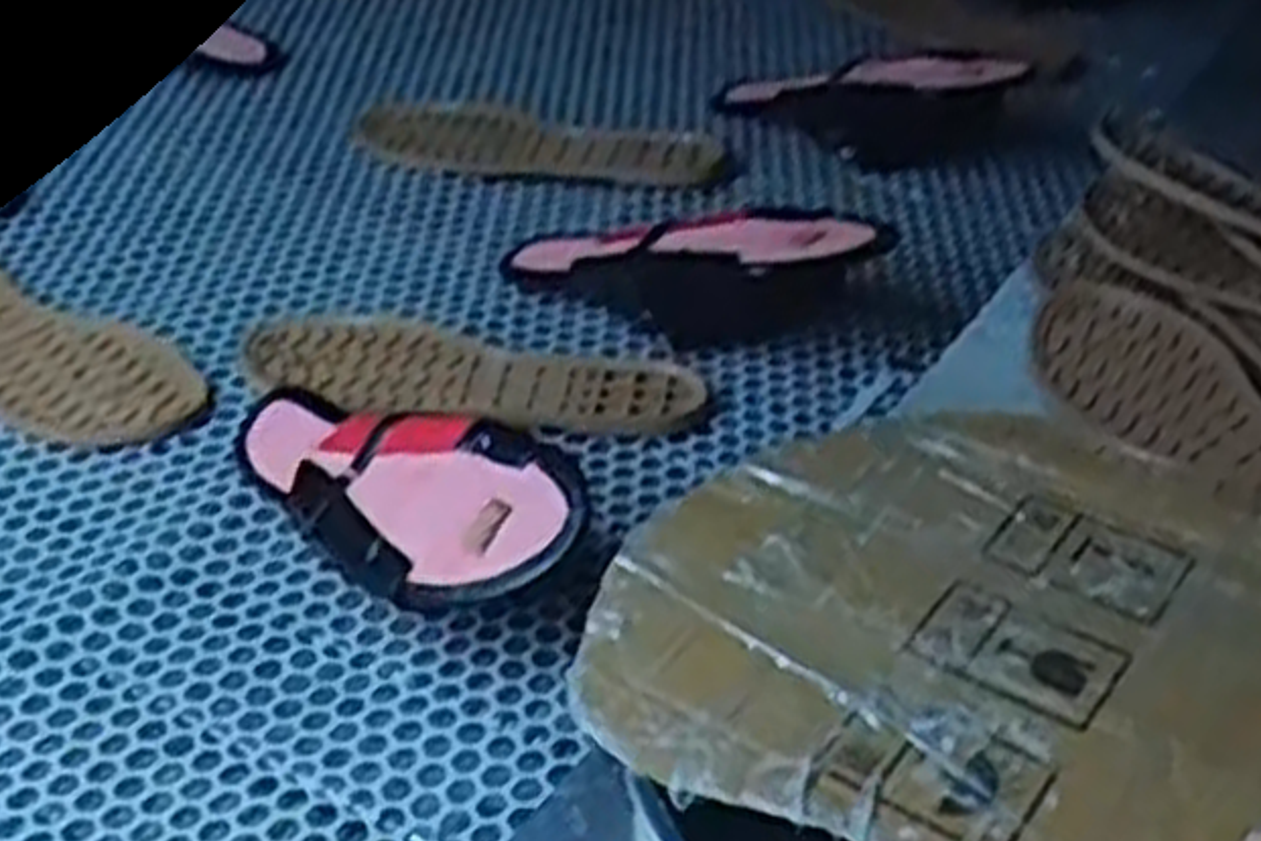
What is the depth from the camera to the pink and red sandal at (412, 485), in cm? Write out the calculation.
Edge pixels: (236, 455), (588, 512)
Physical size across the view ≈ 15.7 cm
Size in the image = √((588 - 236)² + (512 - 455)²) = 357 px
Focal length ≈ 1540 px
Distance = focal length · physical size / size in the image = 1540 · 15.7 / 357 = 67.7 cm
